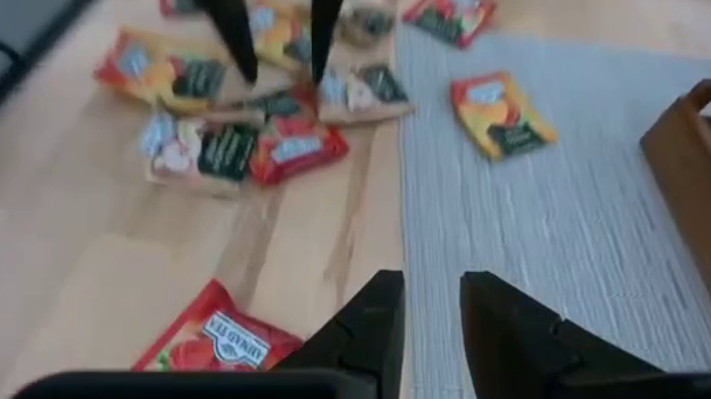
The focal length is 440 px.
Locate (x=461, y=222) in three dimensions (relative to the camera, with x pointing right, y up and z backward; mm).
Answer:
(67, -14, -274)

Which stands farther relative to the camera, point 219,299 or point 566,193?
point 566,193

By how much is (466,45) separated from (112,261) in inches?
12.16

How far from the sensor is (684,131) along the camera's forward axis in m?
0.289

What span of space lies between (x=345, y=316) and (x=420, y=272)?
18.2 centimetres

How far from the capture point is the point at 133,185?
270 millimetres

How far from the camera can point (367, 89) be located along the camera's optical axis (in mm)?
334

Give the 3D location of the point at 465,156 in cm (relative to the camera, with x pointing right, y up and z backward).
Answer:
(7.8, 3.0, -30.6)

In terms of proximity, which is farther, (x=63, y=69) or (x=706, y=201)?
(x=63, y=69)

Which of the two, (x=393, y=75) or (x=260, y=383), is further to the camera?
(x=393, y=75)

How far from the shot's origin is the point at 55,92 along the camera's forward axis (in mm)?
305

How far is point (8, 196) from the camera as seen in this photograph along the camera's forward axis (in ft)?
0.849

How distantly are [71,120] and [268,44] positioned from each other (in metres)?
0.143

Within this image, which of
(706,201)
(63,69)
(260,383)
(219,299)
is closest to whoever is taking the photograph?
(260,383)

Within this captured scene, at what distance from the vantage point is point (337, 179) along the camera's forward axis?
0.285 metres

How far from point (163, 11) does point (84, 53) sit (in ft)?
0.231

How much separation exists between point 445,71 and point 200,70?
0.613 ft

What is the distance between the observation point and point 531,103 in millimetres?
344

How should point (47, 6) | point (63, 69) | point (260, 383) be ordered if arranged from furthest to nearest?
point (47, 6), point (63, 69), point (260, 383)

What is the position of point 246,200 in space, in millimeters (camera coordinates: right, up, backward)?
(-64, 0, -271)

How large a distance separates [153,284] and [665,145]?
34.9 centimetres

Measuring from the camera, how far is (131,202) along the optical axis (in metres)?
0.263

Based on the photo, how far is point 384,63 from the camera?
1.161ft
